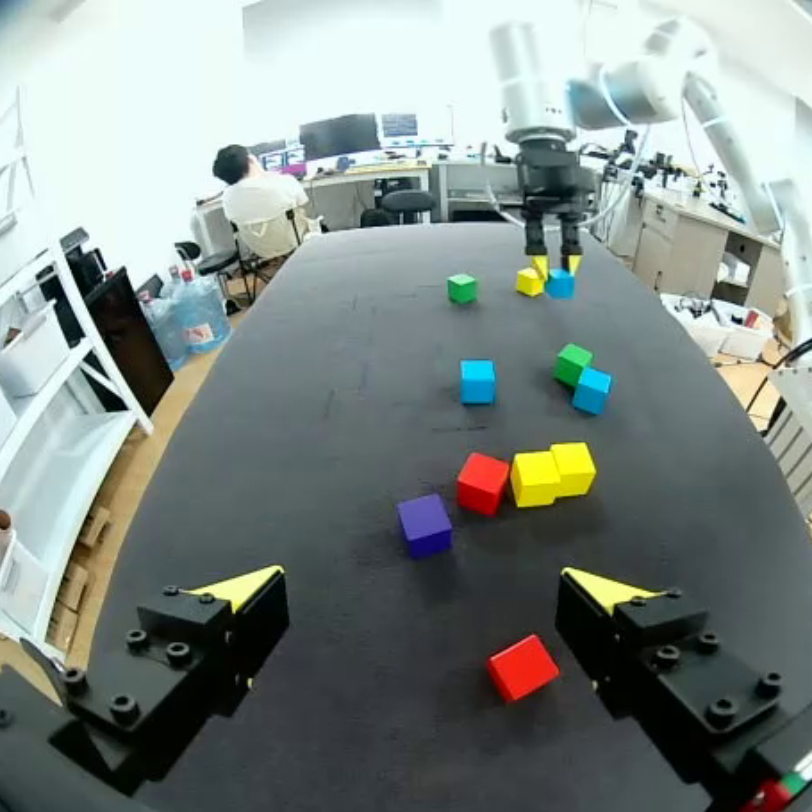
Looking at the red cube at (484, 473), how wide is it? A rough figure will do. Close to 3cm.
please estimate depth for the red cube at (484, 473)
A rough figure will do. The camera is 27cm from the red cube at (484, 473).
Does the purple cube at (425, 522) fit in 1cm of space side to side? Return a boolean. False
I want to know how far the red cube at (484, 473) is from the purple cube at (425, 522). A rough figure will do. 6cm or so.
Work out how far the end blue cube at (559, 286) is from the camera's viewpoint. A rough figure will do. Its depth is about 44cm.
